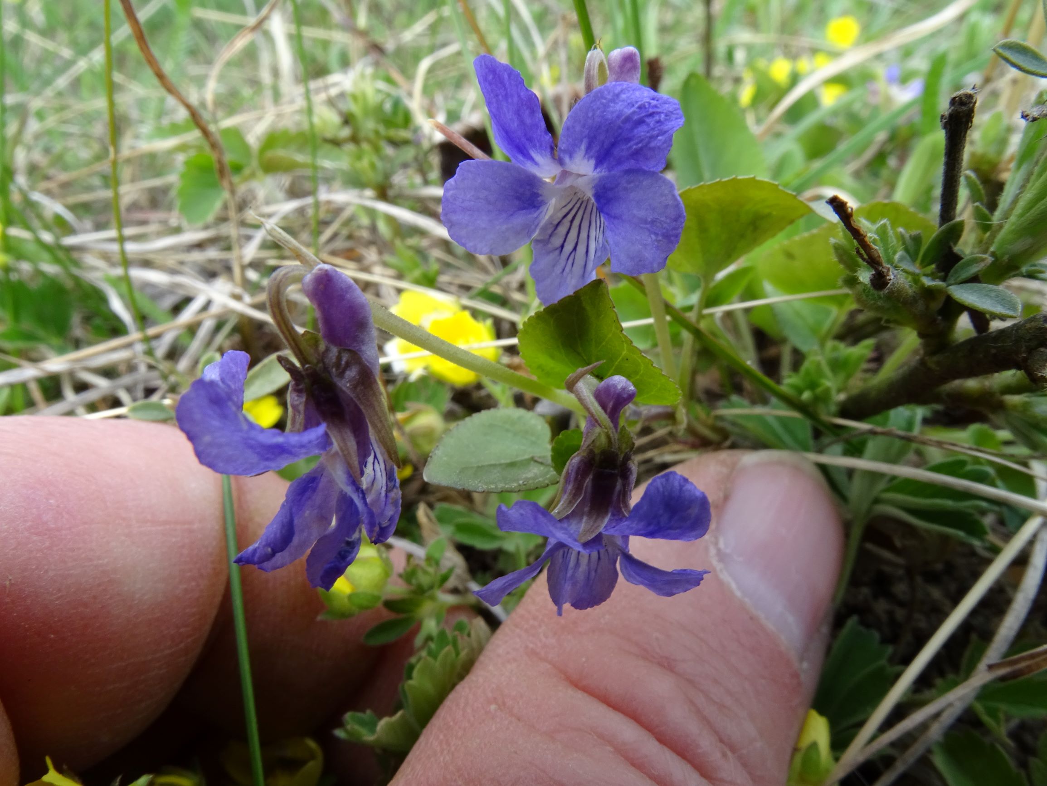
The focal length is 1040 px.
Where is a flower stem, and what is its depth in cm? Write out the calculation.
Pixel: (467, 357)
Opposite edges: (371, 313), (584, 412)
Span in pixels = sqrt((584 - 371)^2 + (412 - 313)^2) = 235 px
Actual span ≈ 1.7 cm
Depth = focal length * actual span / span in pixels = 1040 * 1.7 / 235 = 7.5 cm
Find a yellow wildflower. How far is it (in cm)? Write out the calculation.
Pixel: (443, 329)
Opposite edges: (393, 307), (495, 360)
Span in pixels = sqrt((495 - 393)^2 + (360 - 307)^2) = 115 px
Actual span ≈ 1.3 cm
Depth = focal length * actual span / span in pixels = 1040 * 1.3 / 115 = 11.8 cm
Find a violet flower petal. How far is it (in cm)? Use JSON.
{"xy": [236, 429], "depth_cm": 6.3}
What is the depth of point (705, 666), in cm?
8.5
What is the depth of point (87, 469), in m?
0.091
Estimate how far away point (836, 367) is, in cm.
10.0
